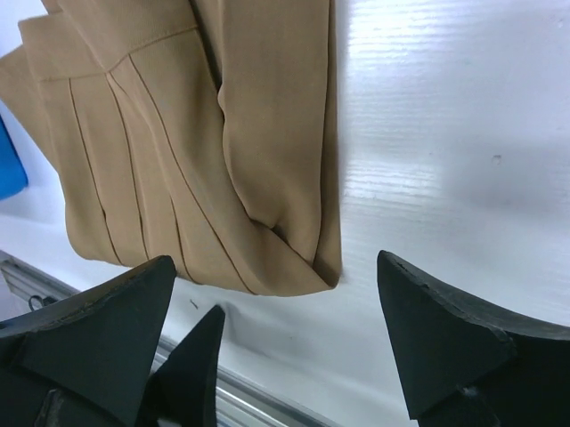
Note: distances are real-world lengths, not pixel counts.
The distance separating the point at (490, 39) and the point at (408, 376) is roughly 5.2 inches.
Between the point at (490, 39) and the point at (183, 368), the one more in the foreground is the point at (490, 39).
Relative to the camera, the point at (390, 114) sits at a depth of 6.8 inches.
The range from the camera to the point at (408, 376) is 4.4 inches.
Measured from the camera, the farther of the point at (402, 346) and the point at (183, 163) is the point at (183, 163).
The point at (120, 411) is at a depth of 4.0 inches.
The distance of the point at (183, 163) from the point at (183, 368) is about 7.0 inches.
A straight line from the point at (390, 114) to the point at (402, 346) would be 4.3 inches long.
